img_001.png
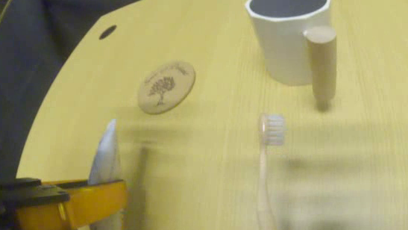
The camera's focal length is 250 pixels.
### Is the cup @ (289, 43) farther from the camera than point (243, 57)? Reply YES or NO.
NO.

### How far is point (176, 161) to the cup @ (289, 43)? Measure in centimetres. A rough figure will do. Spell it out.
Eighteen centimetres.

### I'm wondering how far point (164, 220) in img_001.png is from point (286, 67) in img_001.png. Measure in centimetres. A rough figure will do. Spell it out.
Twenty-two centimetres.

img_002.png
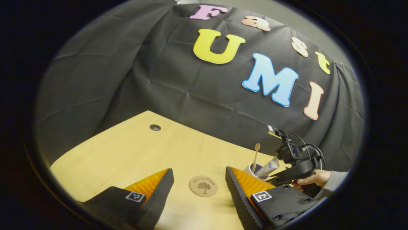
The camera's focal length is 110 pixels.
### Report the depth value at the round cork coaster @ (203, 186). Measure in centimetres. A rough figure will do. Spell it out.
Twenty-nine centimetres.

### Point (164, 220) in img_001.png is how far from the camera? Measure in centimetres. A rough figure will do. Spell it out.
Twenty-three centimetres.

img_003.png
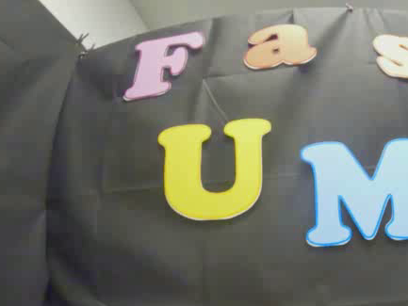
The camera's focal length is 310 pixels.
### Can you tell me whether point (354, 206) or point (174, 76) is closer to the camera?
Point (354, 206).

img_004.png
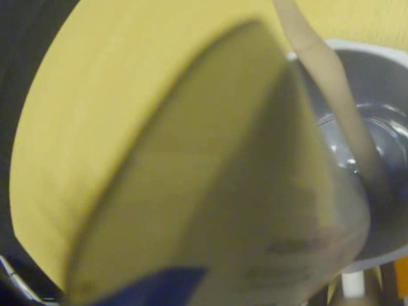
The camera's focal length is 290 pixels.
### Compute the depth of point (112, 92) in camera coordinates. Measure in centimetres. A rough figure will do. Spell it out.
Thirty-two centimetres.

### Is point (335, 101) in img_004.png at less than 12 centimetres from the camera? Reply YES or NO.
YES.

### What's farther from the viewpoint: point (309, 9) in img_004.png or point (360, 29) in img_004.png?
Point (309, 9) in img_004.png.

